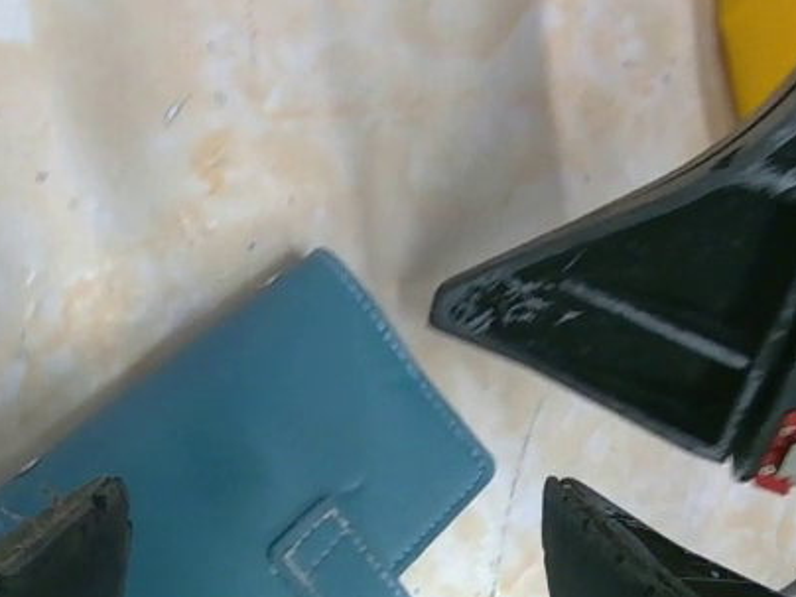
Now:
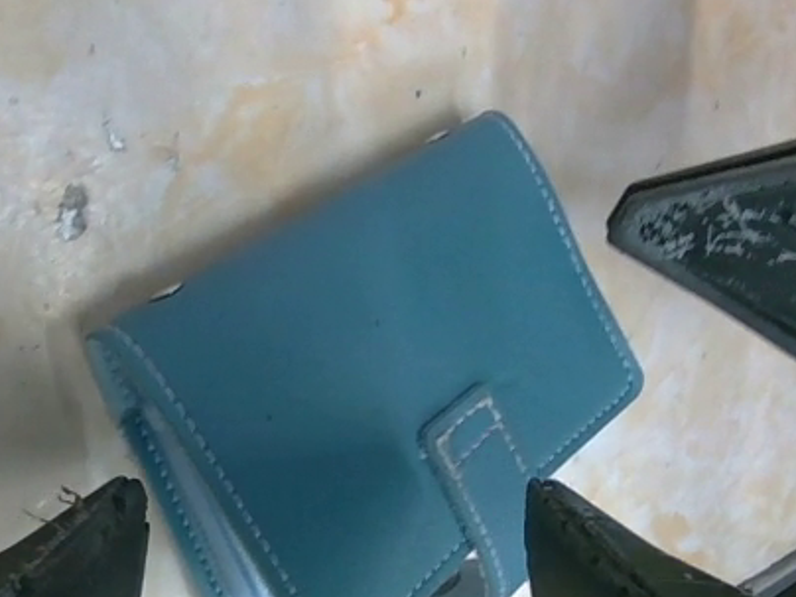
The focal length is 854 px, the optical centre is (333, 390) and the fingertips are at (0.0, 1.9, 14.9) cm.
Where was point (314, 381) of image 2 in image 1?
[159, 523]
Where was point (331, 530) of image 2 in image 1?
out of view
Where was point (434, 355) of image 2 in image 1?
[277, 479]
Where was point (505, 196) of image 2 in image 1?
[334, 322]
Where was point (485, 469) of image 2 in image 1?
[337, 573]
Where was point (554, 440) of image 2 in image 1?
[409, 534]
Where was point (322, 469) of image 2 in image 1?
out of view
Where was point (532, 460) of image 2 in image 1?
[387, 555]
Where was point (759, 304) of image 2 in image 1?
[558, 359]
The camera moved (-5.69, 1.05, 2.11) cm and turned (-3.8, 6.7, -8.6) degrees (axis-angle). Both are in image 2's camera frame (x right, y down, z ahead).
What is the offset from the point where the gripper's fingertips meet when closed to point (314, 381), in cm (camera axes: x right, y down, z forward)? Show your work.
Match in image 1: (159, 523)
Lens distortion: small
Without the rotation = (159, 523) rotated by (3.8, -6.7, 8.6) degrees = (40, 433)
Shift in x = 40 − 314 = -274 px
Pixels from centre = 40 − 333 = -293 px
Depth = (focal length × move right − pixels from centre × move ahead) ÷ shift = (854 × (-5.69) − (-293) × 2.11) ÷ (-274) = (-4859.26 − (-618.23)) ÷ (-274) = -4241.03 ÷ (-274) = 15.5 cm
Right of the camera = (x − centre x) × depth ÷ focal length = (314 − 333) × 15.5 ÷ 854 = -0.3 cm
Down from the camera = (y − centre y) × depth ÷ focal length = (381 − 390) × 15.5 ÷ 854 = -0.2 cm
Offset = (right, down, depth) − fingertips = (-0.3, -0.2, 15.5) − (0.0, 1.9, 14.9) = (-0.3, -2.1, 0.6) cm
Between the fingers? no
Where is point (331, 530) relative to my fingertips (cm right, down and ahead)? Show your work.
Match in image 1: out of view, so can't triangulate
Depth by eye ≈ 15.2 cm
Right of the camera = (x − centre x) × depth ÷ focal length = (331 − 333) × 15.2 ÷ 854 = 0.0 cm
Down from the camera = (y − centre y) × depth ÷ focal length = (530 − 390) × 15.2 ÷ 854 = 2.5 cm
Offset = (right, down, depth) − fingertips = (0.0, 2.5, 15.2) − (0.0, 1.9, 14.9) = (0.0, 0.6, 0.3) cm
Between the fingers? yes
